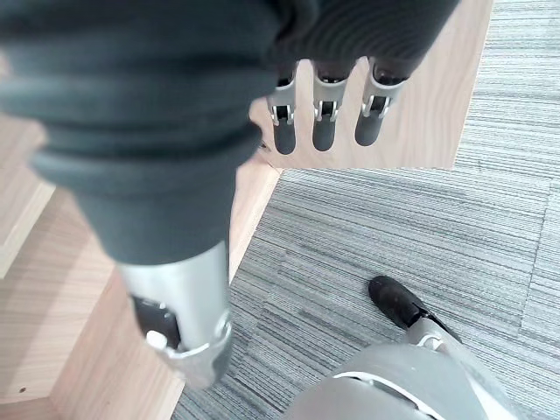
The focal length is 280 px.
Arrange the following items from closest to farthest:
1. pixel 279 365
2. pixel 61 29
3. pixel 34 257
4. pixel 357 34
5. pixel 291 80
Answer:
pixel 61 29
pixel 357 34
pixel 291 80
pixel 34 257
pixel 279 365

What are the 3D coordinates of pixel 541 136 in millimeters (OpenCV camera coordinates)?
(550, -177, 551)

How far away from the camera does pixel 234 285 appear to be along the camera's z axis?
2.284 feet

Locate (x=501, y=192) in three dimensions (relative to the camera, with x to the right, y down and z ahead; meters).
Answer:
(0.460, -0.063, 0.544)

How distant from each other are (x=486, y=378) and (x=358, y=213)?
1.396ft

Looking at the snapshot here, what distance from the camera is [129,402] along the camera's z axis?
1.591ft

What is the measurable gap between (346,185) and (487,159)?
0.285 metres

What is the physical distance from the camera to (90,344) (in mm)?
550

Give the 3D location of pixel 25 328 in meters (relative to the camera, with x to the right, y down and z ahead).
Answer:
(-0.412, 0.178, 0.474)

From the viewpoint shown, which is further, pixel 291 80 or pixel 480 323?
pixel 480 323

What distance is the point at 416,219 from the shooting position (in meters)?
0.585

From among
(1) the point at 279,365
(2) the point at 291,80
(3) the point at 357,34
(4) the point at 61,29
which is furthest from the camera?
(1) the point at 279,365

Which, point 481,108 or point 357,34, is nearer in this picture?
point 357,34

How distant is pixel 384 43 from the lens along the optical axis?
0.230ft

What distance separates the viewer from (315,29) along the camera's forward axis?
0.204 feet

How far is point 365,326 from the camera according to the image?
0.547m

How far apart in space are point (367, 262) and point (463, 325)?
19.4cm

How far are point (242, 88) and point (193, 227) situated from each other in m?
0.035

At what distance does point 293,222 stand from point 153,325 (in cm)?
62.1

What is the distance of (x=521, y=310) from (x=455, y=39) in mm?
449

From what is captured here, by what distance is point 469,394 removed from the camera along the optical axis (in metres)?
0.166

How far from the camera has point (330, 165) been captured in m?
0.707

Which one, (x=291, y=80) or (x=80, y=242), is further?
(x=80, y=242)
